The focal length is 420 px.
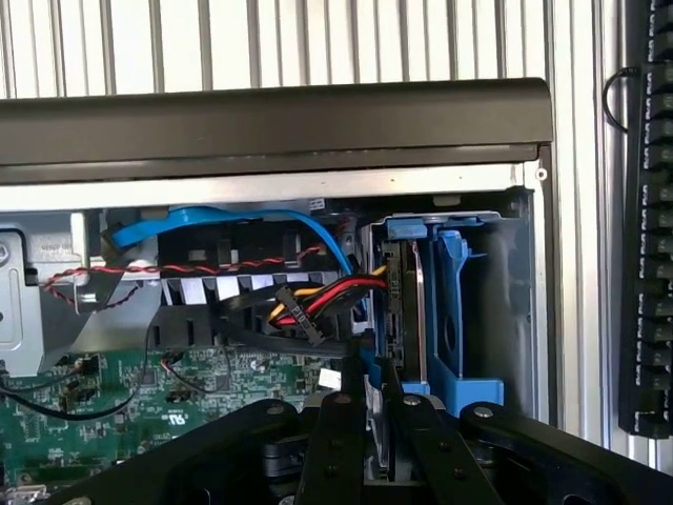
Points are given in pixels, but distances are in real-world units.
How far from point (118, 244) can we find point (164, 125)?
6.5 centimetres

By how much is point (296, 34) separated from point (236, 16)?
0.051 metres

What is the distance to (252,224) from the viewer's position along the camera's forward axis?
239 millimetres

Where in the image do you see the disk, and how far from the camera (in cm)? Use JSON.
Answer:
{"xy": [398, 305], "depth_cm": 19.1}

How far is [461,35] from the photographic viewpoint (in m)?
0.339

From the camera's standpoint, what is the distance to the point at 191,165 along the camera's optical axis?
16.9 cm

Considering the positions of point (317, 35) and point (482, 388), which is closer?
point (482, 388)

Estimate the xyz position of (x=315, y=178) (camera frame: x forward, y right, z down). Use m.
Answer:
(0.170, -0.008, -0.032)

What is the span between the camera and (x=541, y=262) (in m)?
0.175

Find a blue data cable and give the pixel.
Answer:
(270, 214)

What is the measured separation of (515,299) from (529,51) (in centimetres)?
24.9

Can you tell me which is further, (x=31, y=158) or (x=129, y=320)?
(x=129, y=320)

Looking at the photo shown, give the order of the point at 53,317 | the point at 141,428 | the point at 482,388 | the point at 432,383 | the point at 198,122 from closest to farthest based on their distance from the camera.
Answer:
the point at 198,122
the point at 482,388
the point at 432,383
the point at 53,317
the point at 141,428

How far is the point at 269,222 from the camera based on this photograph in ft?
0.785

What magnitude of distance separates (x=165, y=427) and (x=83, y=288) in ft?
0.635

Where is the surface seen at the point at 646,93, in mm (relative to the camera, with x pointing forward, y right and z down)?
(319, 242, -128)

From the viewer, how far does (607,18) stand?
338mm

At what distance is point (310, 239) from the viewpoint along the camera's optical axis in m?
0.236

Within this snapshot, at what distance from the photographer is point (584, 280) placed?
1.149 ft
